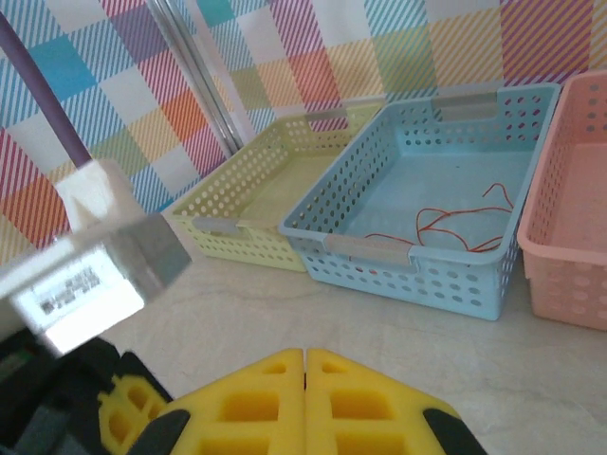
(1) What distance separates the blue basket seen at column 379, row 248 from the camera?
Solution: The estimated depth of the blue basket seen at column 379, row 248 from the camera is 0.297m.
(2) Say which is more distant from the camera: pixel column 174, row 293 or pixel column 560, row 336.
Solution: In terms of distance to the camera, between pixel column 174, row 293 and pixel column 560, row 336 the larger belongs to pixel column 174, row 293.
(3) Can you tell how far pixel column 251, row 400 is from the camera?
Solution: The picture puts pixel column 251, row 400 at a depth of 0.071m.
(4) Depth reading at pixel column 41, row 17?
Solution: Pixel column 41, row 17 lies at roughly 0.609m from the camera.
